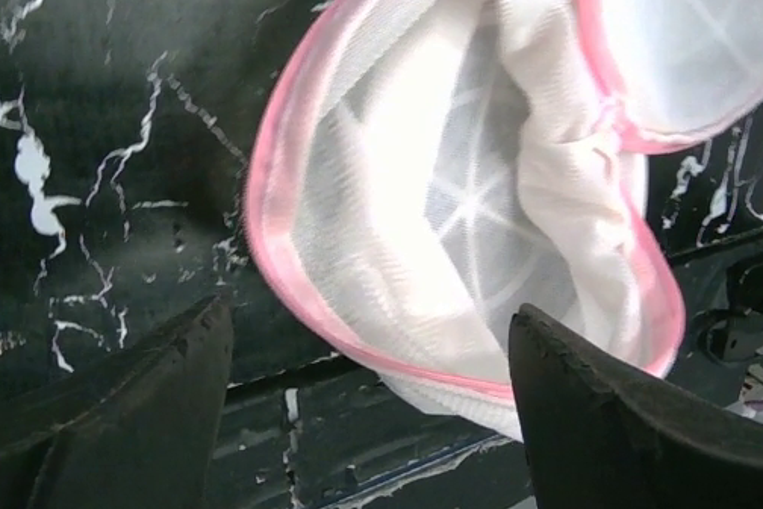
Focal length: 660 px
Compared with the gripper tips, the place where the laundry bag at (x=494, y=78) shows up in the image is higher.
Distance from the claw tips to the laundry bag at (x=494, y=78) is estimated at 13.2 centimetres.
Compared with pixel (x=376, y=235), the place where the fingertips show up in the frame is lower.
